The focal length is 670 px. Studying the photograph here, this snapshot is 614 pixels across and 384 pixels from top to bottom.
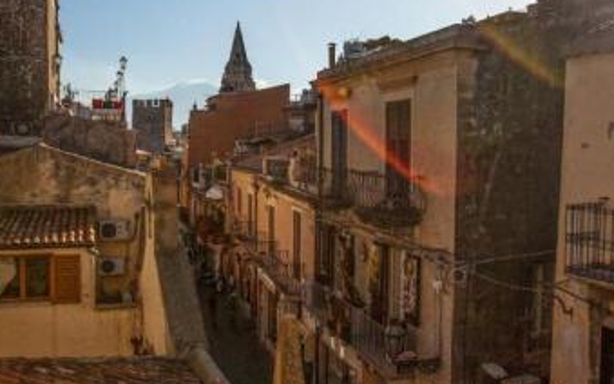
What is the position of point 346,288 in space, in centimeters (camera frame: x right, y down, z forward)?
(110, 273, 1895)

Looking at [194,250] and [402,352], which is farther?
[194,250]

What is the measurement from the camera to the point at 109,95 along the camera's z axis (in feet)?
124

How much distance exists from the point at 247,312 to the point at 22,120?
15.1 metres

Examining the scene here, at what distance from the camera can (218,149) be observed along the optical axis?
45005mm

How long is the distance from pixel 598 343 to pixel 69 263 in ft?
38.0

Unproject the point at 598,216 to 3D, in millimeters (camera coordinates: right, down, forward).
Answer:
(4640, 391, 11019)

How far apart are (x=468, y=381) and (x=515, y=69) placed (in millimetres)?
6930

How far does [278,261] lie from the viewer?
25544 millimetres

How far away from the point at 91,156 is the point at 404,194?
12.4 m

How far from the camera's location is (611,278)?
10.3 m

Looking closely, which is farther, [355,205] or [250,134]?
[250,134]

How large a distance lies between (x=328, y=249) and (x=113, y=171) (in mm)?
6963

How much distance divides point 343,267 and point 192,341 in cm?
956

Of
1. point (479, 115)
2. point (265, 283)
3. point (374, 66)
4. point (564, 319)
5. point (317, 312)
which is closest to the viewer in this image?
point (564, 319)

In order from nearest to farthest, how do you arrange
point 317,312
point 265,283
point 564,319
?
point 564,319, point 317,312, point 265,283

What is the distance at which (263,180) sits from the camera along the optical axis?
2778 cm

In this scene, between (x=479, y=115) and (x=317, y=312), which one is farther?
(x=317, y=312)

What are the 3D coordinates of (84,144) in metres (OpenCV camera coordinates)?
(-7.85, -1.69, 23.01)

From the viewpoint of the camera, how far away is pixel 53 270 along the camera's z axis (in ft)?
51.8

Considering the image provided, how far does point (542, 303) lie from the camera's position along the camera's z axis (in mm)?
16208

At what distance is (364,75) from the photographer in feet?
58.9

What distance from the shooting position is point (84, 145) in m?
23.0
